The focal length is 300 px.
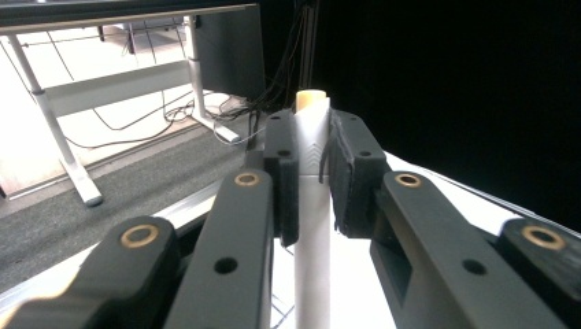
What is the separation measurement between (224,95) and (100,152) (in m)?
0.99

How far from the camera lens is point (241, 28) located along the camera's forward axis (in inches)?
62.97

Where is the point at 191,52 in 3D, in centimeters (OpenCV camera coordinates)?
(-54.7, -62.0, 165.1)

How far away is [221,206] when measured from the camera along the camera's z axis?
0.219 feet

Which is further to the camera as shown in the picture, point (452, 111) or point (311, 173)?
point (452, 111)

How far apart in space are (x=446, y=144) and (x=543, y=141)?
1.018 feet

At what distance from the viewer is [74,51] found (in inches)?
95.42

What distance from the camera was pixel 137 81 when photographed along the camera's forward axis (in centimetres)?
152.6

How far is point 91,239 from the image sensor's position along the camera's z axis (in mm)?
1112

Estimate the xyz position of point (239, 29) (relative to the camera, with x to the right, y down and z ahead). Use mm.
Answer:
(-273, -734, 1616)

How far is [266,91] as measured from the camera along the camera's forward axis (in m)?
1.81

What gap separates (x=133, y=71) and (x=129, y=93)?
116 millimetres

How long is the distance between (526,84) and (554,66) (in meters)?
0.08

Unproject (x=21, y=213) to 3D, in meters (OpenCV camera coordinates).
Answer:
(-1.075, 0.198, 1.181)

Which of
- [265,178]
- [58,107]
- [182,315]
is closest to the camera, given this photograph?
[182,315]

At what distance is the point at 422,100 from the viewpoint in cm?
121.4

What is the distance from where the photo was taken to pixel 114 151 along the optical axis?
5.163 ft

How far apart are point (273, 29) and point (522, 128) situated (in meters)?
1.16

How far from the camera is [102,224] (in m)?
1.17

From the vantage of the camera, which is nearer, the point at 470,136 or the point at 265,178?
the point at 265,178

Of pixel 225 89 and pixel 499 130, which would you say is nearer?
pixel 499 130

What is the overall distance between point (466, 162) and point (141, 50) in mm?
2609

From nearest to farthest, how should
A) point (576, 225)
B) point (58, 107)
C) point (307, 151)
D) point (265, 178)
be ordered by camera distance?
point (265, 178) → point (307, 151) → point (576, 225) → point (58, 107)
